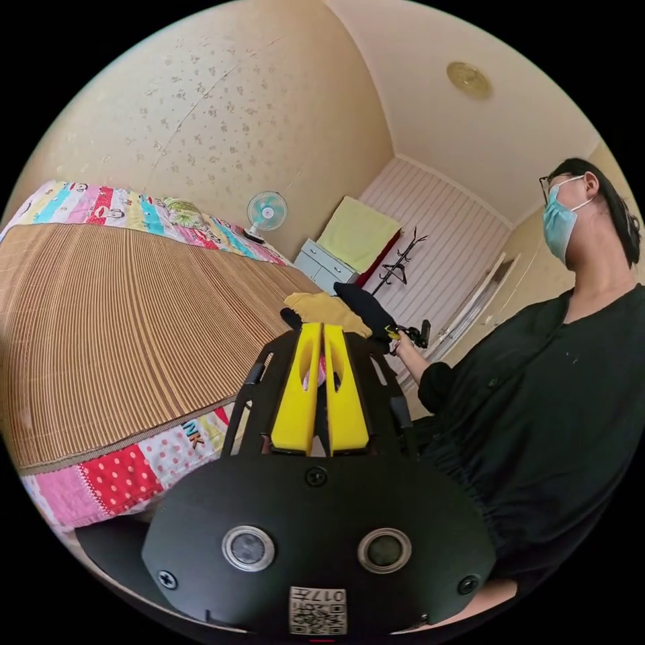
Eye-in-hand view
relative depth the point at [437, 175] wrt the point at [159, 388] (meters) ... 1.9
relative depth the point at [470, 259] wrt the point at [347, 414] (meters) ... 2.1
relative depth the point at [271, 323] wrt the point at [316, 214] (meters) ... -1.7
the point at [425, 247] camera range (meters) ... 2.4
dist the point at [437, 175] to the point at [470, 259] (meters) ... 1.5
